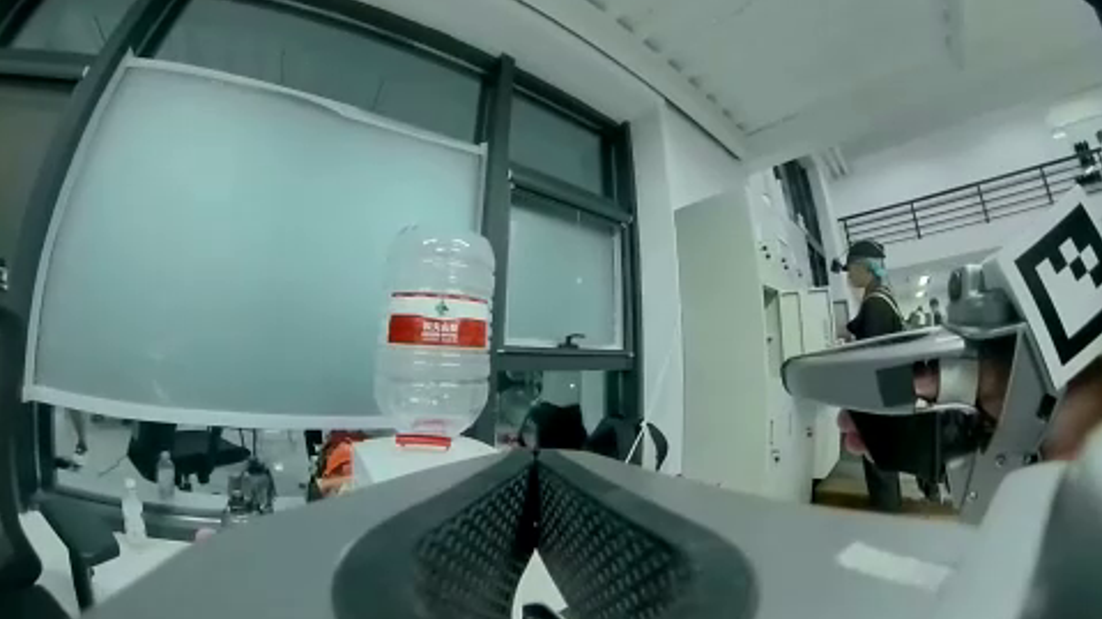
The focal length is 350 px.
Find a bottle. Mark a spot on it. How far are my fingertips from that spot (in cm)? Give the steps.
Where the fingertips would meet: pixel (553, 451), depth ~ 11.0 cm
Bottle: pixel (440, 277), depth ~ 64.8 cm
Forward = object depth - fingertip depth = 64.8 - 11.0 = 53.8 cm
Right of the fingertips ~ -17.8 cm
Down from the fingertips ~ -8.2 cm
Total distance = sqrt(forward**2 + right**2 + down**2) = sqrt(53.8**2 + (-17.8)**2 + (-8.2)**2) = 57.3 cm
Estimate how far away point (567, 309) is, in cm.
164.8
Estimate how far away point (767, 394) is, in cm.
123.1
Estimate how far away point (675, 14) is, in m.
1.521
